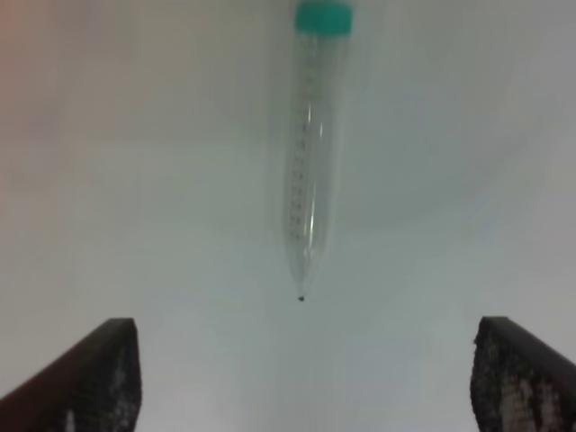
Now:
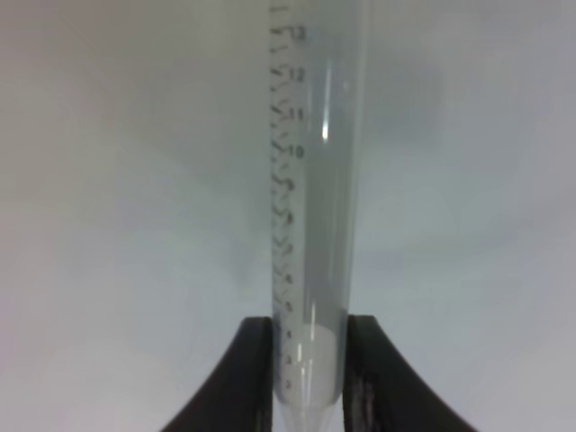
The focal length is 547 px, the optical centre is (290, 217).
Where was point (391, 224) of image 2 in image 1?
[397, 150]
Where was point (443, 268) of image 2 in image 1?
[437, 183]
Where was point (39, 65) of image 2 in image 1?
[149, 42]
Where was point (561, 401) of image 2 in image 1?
[539, 290]
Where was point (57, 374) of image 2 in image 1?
[157, 270]
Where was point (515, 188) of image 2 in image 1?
[487, 119]
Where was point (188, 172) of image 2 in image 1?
[249, 115]
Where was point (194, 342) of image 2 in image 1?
[255, 244]
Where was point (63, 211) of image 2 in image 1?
[163, 146]
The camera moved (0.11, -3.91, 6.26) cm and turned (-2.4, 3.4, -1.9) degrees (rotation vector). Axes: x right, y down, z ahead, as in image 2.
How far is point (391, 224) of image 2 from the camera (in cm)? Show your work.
In image 1: (397, 150)
Lens distortion: small
Corrected for the turn = (397, 150) rotated by (2.4, -3.4, 1.9) degrees = (367, 130)
Disparity in y = 130 - 224 = -94 px
Pixels from centre = 130 - 217 = -87 px
Depth = (focal length · move down - pixels from centre · move ahead) / disparity = (547 · (-3.91) - (-87) · 6.26) / (-94) = (-2138.77 - (-544.62)) / (-94) = -1594.15 / (-94) = 17.0 cm
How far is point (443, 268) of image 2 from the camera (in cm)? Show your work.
In image 1: (437, 183)
Lens distortion: small
Corrected for the turn = (437, 183) rotated by (2.4, -3.4, 1.9) degrees = (405, 165)
Disparity in y = 165 - 268 = -103 px
Pixels from centre = 165 - 217 = -52 px
Depth = (focal length · move down - pixels from centre · move ahead) / disparity = (547 · (-3.91) - (-52) · 6.26) / (-103) = (-2138.77 - (-325.52)) / (-103) = -1813.25 / (-103) = 17.6 cm
